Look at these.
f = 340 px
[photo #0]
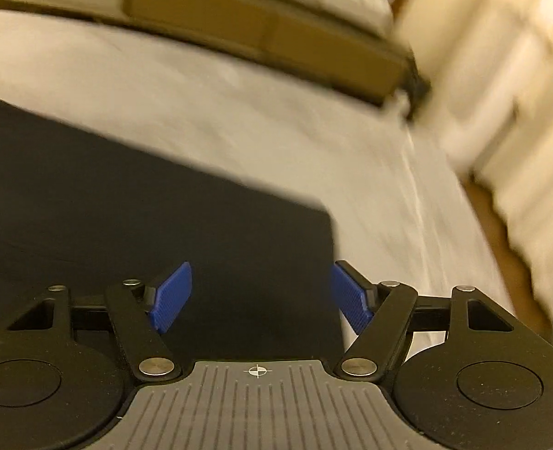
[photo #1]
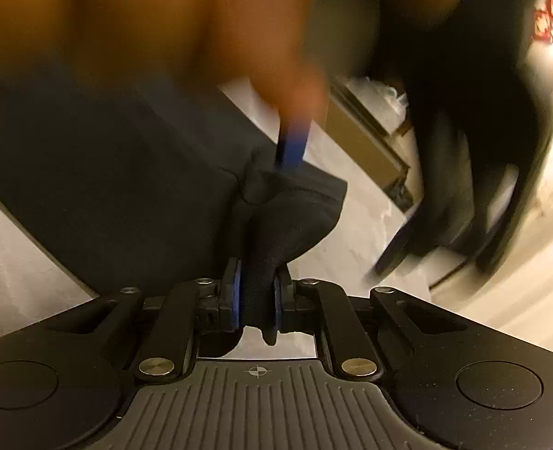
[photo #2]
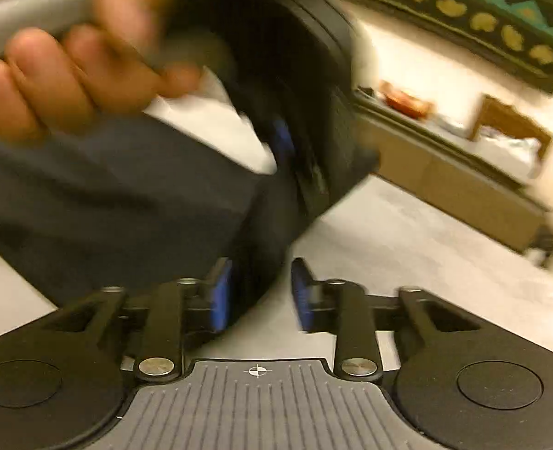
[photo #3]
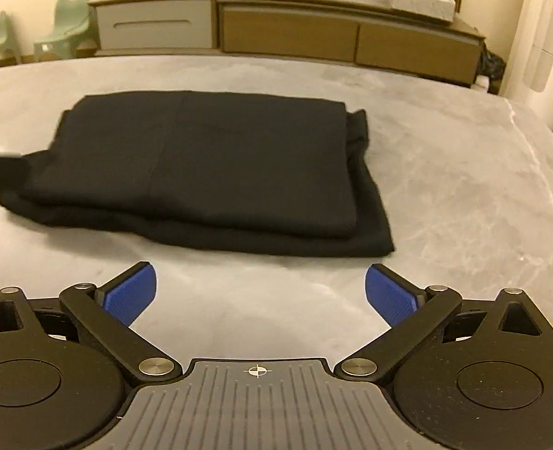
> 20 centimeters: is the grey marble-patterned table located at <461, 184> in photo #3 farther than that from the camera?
Yes
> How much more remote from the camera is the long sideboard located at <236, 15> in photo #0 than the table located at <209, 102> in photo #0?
About 70.5 centimeters
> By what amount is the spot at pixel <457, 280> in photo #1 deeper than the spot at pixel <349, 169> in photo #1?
About 115.5 centimeters
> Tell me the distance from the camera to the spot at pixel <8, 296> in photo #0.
About 17.0 centimeters
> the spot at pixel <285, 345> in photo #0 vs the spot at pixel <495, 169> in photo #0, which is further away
The spot at pixel <495, 169> in photo #0
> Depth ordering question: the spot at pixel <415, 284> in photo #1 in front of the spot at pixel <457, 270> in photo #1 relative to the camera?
Yes
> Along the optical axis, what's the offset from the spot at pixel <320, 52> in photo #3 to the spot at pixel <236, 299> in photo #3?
About -106.8 centimeters
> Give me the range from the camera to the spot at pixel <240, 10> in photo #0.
About 107.9 centimeters
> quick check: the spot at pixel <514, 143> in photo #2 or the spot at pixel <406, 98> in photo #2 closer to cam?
The spot at pixel <514, 143> in photo #2
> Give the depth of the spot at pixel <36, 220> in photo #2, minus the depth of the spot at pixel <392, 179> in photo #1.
-124.2 centimeters
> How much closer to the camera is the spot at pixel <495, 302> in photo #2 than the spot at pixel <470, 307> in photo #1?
114.0 centimeters
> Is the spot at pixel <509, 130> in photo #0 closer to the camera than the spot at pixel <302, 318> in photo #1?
No
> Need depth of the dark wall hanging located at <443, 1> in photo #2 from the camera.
About 120.6 centimeters
